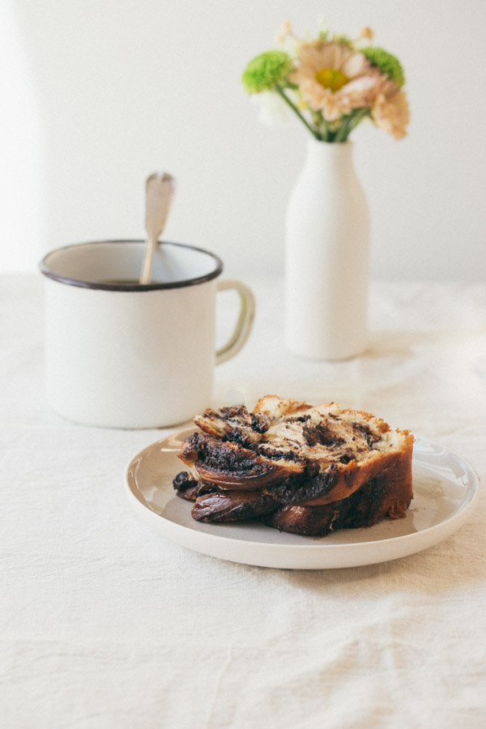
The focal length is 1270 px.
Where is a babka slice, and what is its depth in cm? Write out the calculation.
Location: (297, 466)
Edges: (181, 457), (411, 471)
Size in pixels = sqrt((411 - 181)^2 + (471 - 457)^2) = 230 px
True size ≈ 10.7 cm
Depth = focal length * true size / size in pixels = 1270 * 10.7 / 230 = 59.1 cm
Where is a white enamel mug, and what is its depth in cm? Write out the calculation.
Location: (134, 333)
Edges: (45, 360), (253, 296)
Size in pixels = sqrt((253 - 45)^2 + (360 - 296)^2) = 218 px
True size ≈ 12.2 cm
Depth = focal length * true size / size in pixels = 1270 * 12.2 / 218 = 71.1 cm
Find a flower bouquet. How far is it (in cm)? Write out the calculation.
Location: (333, 83)
Edges: (250, 62), (407, 103)
Size in pixels = sqrt((407 - 250)^2 + (103 - 62)^2) = 162 px
True size ≈ 10.2 cm
Depth = focal length * true size / size in pixels = 1270 * 10.2 / 162 = 80.0 cm
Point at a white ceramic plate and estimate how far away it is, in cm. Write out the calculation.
Location: (298, 552)
Edges: (138, 513), (468, 515)
Size in pixels = sqrt((468 - 138)^2 + (515 - 513)^2) = 330 px
True size ≈ 15.2 cm
Depth = focal length * true size / size in pixels = 1270 * 15.2 / 330 = 58.5 cm
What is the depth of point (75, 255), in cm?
76.5
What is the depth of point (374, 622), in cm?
54.5
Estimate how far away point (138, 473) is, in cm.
61.9
